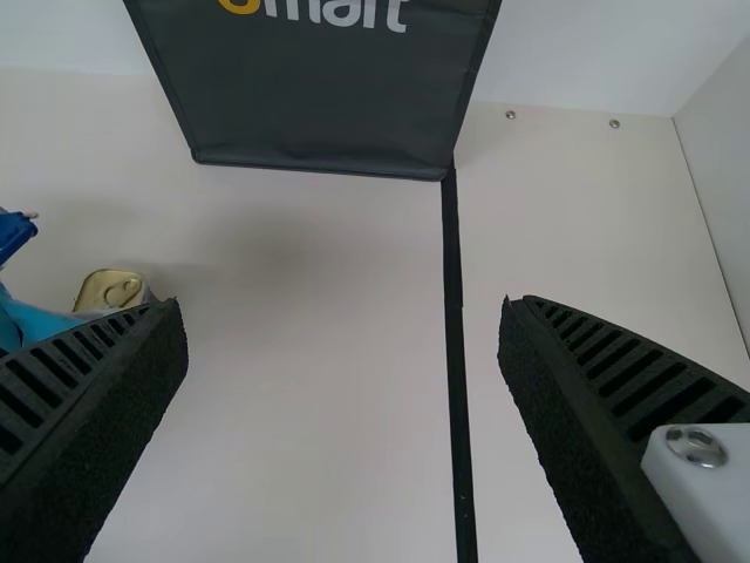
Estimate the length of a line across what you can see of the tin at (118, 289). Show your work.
Real size ≈ 5.8 cm
Endpoints: (80, 291), (147, 288)
Apparent size = √((147 - 80)² + (291 - 288)²) = 67 px
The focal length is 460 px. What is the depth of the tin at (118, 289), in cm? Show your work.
Distance = focal length × real size / apparent size = 460 × 5.8 / 67 = 39.8 cm
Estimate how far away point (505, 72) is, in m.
0.567
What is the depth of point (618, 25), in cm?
50.6
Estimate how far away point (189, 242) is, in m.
0.486
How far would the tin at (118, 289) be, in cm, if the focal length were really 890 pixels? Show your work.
Distance = focal length × real size / apparent size = 890 × 5.8 / 67 = 77.0 cm
